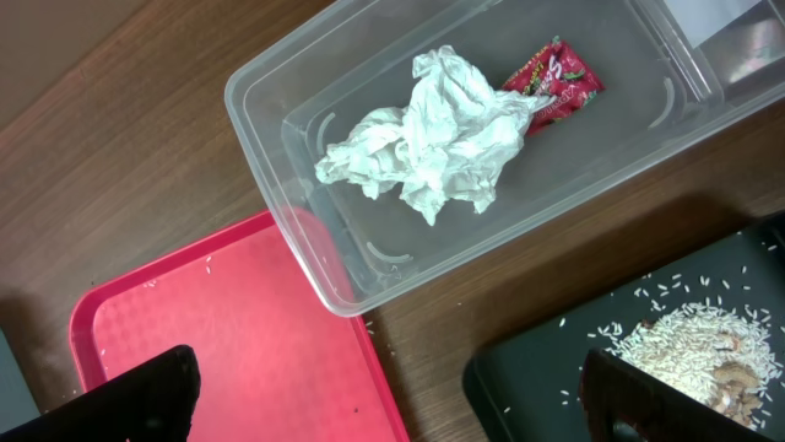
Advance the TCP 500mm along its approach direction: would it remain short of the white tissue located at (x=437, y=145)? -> nope
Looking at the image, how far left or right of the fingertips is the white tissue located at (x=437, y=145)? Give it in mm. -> right 35
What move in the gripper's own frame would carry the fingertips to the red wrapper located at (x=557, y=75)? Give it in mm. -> right 129, up 45 and forward 255
